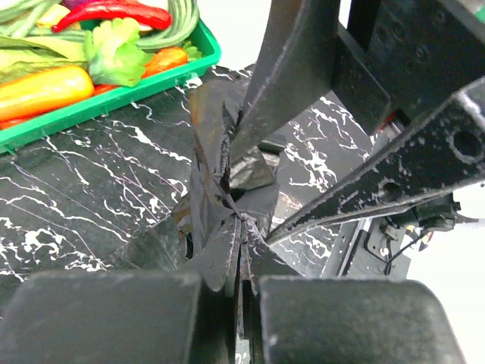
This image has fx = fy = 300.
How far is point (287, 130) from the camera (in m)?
0.53
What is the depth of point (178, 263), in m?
0.41
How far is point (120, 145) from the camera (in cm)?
42.3
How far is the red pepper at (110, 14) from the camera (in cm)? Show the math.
Real size ≈ 13.9 cm
Opposite edges: (65, 16), (168, 13)
Apparent size = √((168 − 65)² + (16 − 13)²) = 103 px
Distance = focal length × real size ÷ apparent size = 300 × 13.9 ÷ 103 = 40.5 cm
